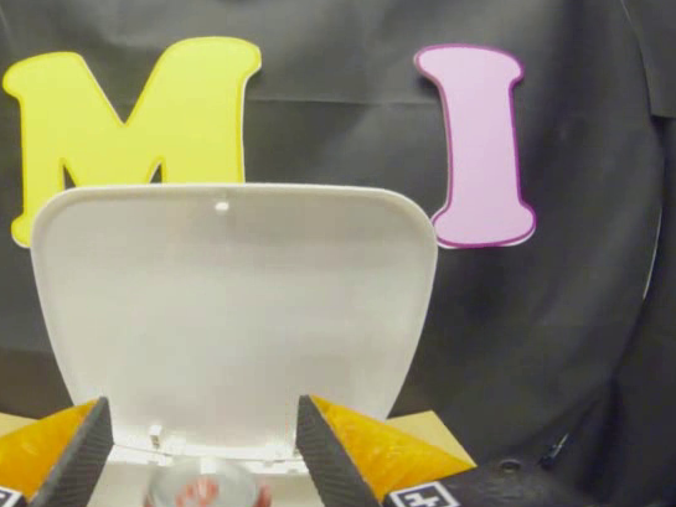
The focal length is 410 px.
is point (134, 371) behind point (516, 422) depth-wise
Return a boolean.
False
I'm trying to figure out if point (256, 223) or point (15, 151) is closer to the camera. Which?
Point (256, 223).
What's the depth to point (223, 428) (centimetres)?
~20.8 cm.
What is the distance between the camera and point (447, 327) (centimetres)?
~56.2 cm.
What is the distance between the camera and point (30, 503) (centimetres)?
~5.2 cm.
